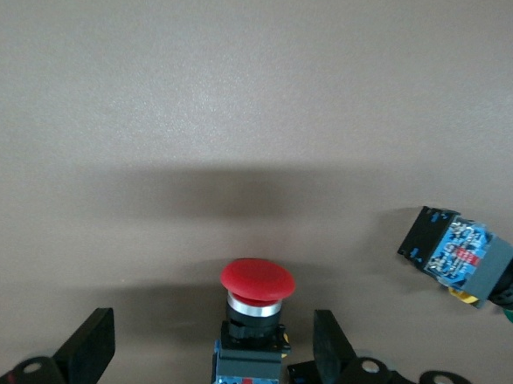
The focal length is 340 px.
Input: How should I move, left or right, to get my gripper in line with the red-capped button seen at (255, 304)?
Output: right
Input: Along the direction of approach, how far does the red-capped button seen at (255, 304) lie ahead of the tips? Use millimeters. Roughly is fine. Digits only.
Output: 8
